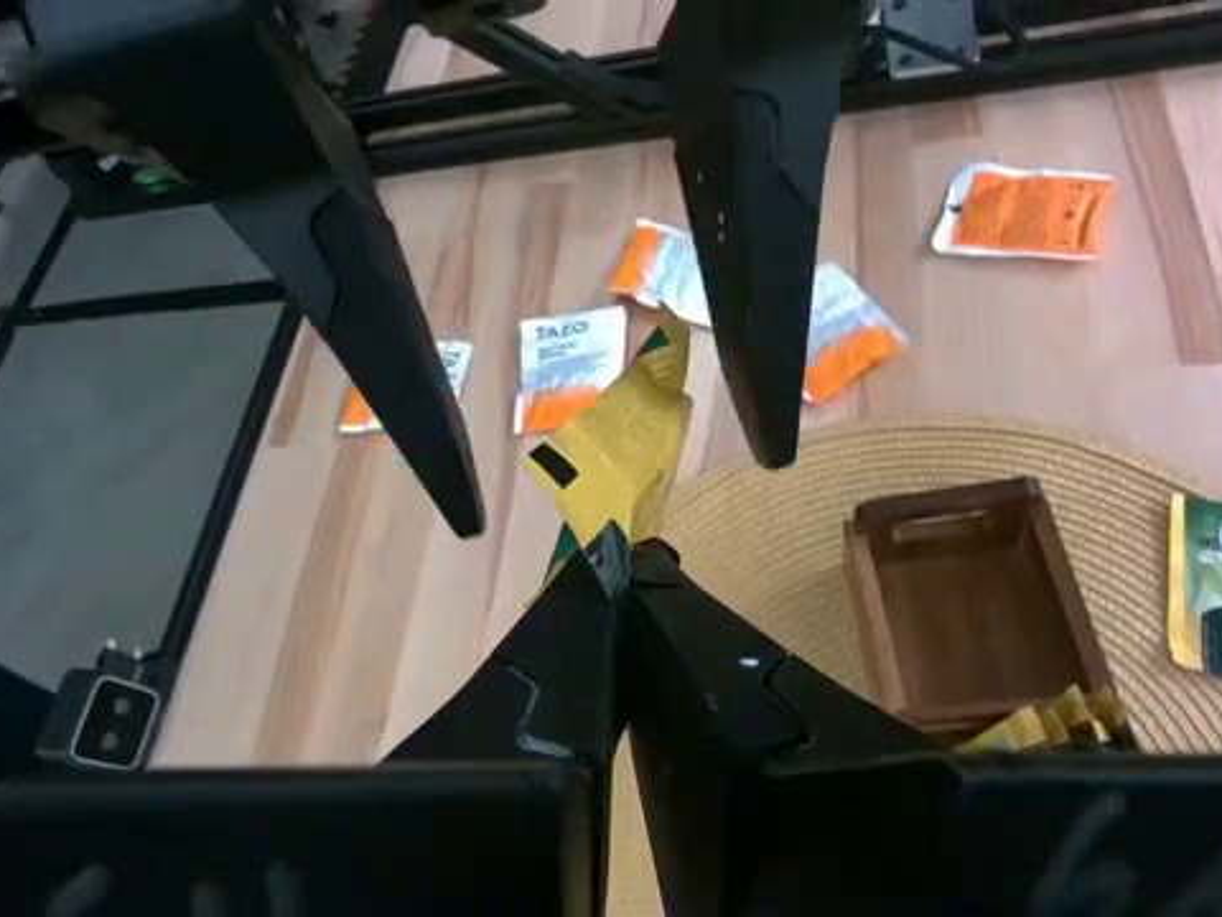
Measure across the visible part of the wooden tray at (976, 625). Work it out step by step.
Actual size ≈ 8.1 cm
Edge pixels: (863, 638), (1067, 565)
Size in pixels = √((1067 − 863)² + (638 − 565)²) = 217 px
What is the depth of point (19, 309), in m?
2.25
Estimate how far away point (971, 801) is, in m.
0.04
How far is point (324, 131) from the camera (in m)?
0.11
